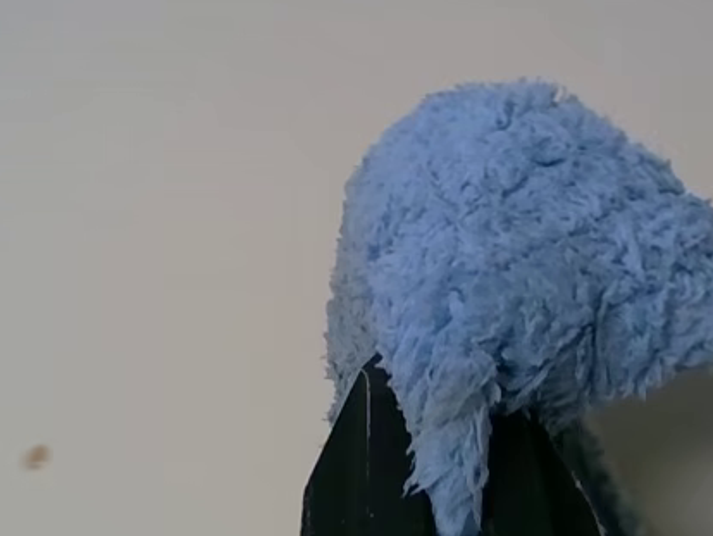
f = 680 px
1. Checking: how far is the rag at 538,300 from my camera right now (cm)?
8.8
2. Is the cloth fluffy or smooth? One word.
Fluffy
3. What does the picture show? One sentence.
A fluffy blue cloth is draped over dark gripper fingers in front of a plain, pale surface with a small brown spot on it.
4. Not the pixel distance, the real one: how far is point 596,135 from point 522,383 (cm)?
4.1
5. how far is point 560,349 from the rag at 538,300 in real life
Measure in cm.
0.7
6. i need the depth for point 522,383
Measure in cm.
8.8
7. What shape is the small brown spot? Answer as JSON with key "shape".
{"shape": "roundish"}
